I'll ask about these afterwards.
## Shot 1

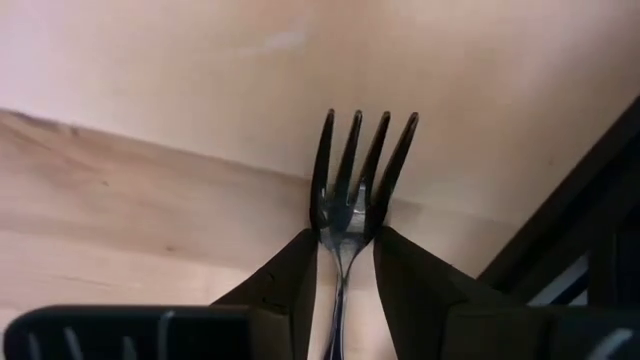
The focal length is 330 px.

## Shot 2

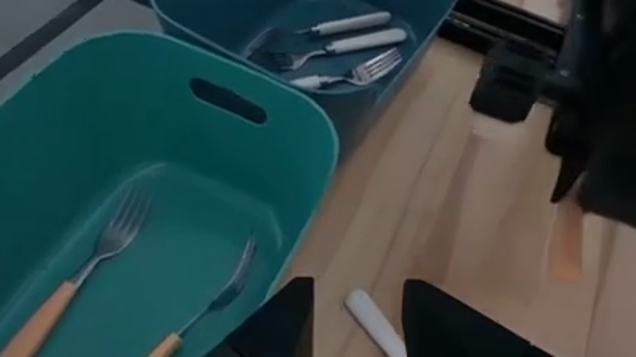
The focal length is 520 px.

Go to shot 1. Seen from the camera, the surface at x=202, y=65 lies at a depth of 6.5cm.
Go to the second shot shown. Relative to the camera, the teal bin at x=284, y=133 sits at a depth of 35.0cm.
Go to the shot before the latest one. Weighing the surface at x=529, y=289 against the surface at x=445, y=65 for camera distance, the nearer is the surface at x=445, y=65.
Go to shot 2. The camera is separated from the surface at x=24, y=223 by 33.7cm.
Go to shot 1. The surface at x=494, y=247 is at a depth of 9.0cm.
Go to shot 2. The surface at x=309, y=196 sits 33.9cm from the camera.
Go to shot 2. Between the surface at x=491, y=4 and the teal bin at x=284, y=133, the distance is 35.9cm.
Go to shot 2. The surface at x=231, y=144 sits 38.4cm from the camera.
